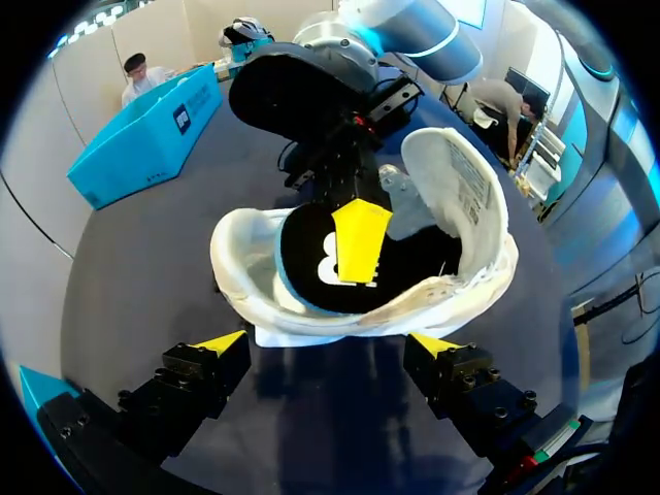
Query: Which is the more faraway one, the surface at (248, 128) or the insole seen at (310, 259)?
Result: Of the two, the surface at (248, 128) and the insole seen at (310, 259), the farther is the surface at (248, 128).
